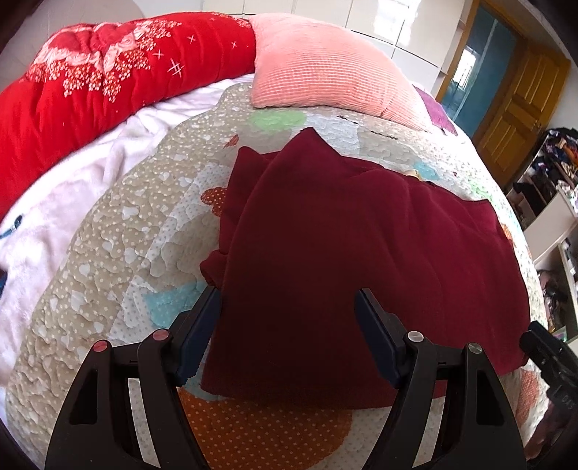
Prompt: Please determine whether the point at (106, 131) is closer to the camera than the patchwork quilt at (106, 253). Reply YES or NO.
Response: NO

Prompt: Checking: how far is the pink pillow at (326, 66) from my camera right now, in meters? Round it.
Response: Close to 0.30 meters.

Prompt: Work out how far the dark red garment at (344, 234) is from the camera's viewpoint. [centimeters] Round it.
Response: About 17 centimeters.

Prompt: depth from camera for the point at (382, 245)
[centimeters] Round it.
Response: 17 centimeters or so.

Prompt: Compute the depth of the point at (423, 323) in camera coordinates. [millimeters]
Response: It's 136 millimeters away.

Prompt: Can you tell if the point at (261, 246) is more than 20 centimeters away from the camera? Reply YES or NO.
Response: NO

